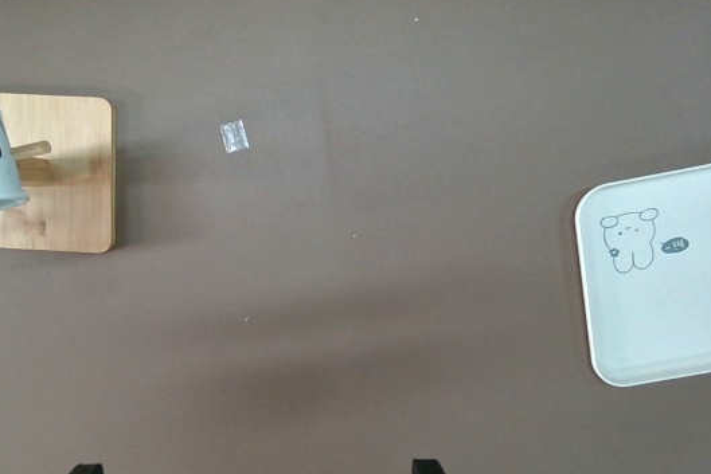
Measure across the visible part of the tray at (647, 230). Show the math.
Physical span ~ 21.8 cm
Opposite edges: (645, 177), (668, 379)
Span in the image = sqrt((668 - 645)**2 + (379 - 177)**2) = 203 px
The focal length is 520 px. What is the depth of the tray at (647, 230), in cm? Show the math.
Distance = focal length * physical span / span in the image = 520 * 21.8 / 203 = 55.8 cm
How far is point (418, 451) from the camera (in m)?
0.581
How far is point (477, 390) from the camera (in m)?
0.569
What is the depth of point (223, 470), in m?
0.593
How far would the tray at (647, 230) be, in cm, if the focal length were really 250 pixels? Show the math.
Distance = focal length * physical span / span in the image = 250 * 21.8 / 203 = 26.8 cm
